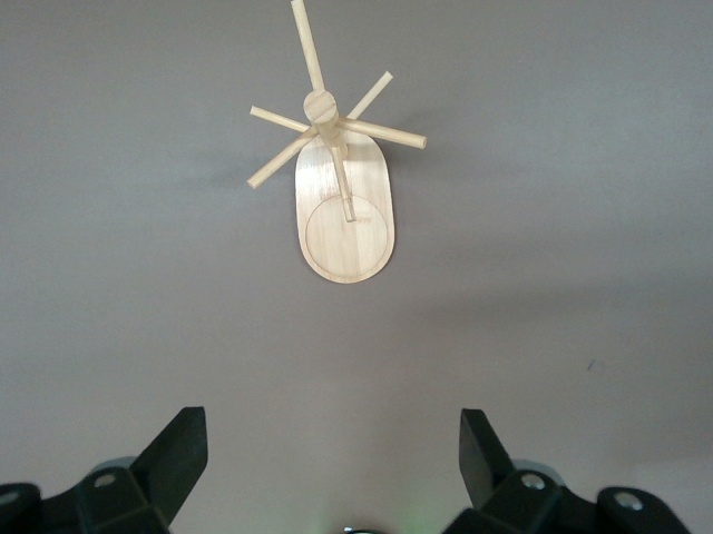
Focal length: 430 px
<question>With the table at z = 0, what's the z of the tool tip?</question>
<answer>48.0 cm</answer>
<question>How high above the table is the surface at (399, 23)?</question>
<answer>0.0 cm</answer>
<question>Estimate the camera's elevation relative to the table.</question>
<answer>63.3 cm</answer>
